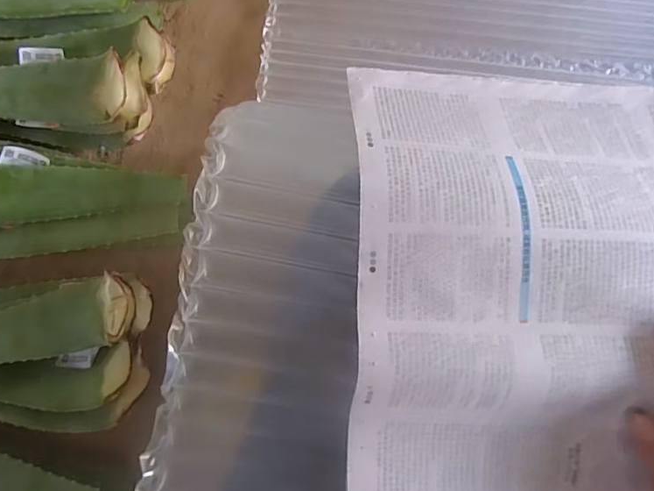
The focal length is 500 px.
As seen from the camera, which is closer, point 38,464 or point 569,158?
point 569,158

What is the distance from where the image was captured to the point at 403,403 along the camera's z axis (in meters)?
0.332

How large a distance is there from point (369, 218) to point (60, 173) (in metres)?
0.637

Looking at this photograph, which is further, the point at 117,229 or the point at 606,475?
the point at 117,229

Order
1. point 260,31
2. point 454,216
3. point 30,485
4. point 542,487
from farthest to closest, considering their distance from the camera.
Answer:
point 260,31 > point 30,485 > point 542,487 > point 454,216

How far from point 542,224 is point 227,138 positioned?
21.0 cm

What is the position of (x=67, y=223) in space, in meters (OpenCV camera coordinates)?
(-0.410, -0.037, 0.758)

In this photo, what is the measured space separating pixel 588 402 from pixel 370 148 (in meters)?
0.210

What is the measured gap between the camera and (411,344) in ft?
1.054

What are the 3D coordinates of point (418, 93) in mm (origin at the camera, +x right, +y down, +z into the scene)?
(66, -114, 371)

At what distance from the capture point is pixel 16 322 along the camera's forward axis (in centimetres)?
73.8

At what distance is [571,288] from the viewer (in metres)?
0.340

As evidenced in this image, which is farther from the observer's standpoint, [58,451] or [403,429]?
[58,451]

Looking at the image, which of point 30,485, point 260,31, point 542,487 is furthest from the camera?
point 260,31

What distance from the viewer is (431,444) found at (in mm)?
348

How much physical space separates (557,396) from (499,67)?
69.5 cm

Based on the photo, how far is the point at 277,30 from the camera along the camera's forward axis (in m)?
0.854

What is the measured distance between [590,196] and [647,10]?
0.818m

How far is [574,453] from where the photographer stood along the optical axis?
1.188 ft

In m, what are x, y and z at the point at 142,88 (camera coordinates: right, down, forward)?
(-0.299, -0.254, 0.761)

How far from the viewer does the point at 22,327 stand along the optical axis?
2.432ft

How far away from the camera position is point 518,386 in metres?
0.335

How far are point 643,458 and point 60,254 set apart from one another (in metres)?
0.749
